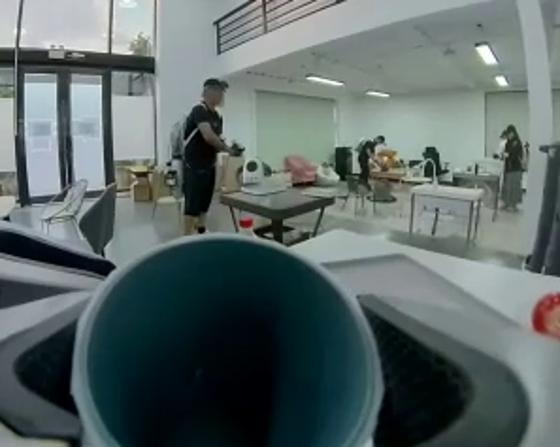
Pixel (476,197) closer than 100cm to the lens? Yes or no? no
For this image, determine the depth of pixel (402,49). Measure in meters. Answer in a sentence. The range from the camera to pixel (402,49) is 3.762m.
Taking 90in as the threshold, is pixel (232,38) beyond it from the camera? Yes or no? yes
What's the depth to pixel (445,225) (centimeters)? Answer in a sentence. Pixel (445,225) sits 327.5cm from the camera.
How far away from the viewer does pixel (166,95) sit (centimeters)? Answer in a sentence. Along the camera's viewing axis, pixel (166,95) is 481.0cm out.
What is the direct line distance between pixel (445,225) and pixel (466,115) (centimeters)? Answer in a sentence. Taking depth into account, pixel (445,225) and pixel (466,115) are 378.9cm apart.
